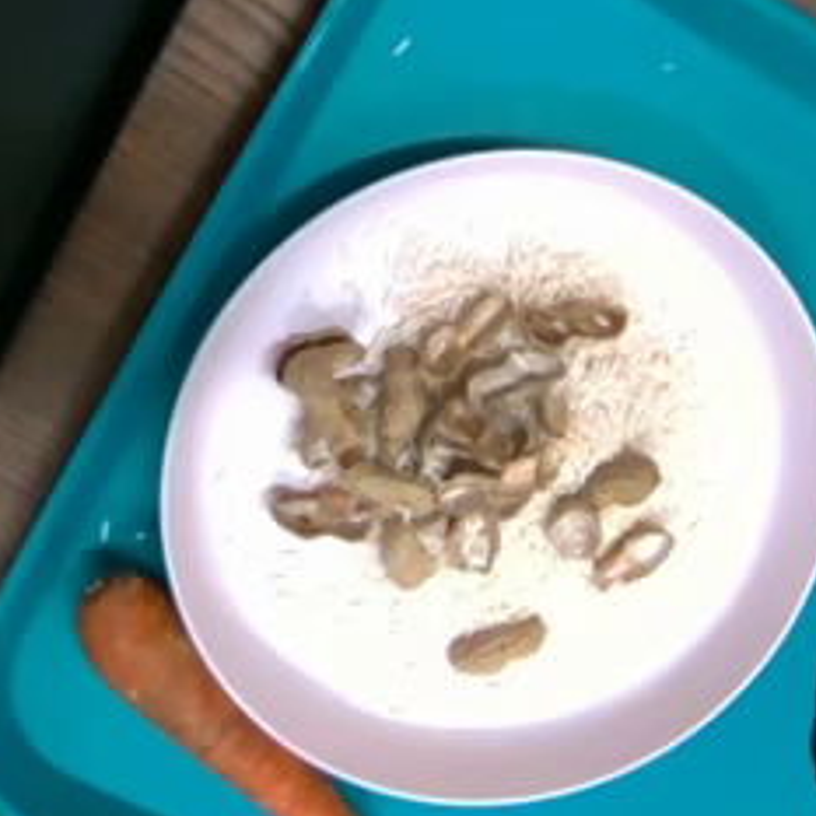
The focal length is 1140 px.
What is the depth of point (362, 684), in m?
0.328
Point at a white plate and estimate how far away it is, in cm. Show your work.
Position in the image: (513, 758)
Opposite edges: (258, 720), (743, 235)
Apparent span = sqrt((743 - 258)**2 + (720 - 235)**2) = 686 px
Actual span ~ 18.5 cm
Distance from the camera = focal length * actual span / apparent span = 1140 * 18.5 / 686 = 30.7 cm
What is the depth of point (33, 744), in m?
0.327
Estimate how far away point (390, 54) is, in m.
0.300
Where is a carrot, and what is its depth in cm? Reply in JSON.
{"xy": [148, 663], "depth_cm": 29.6}
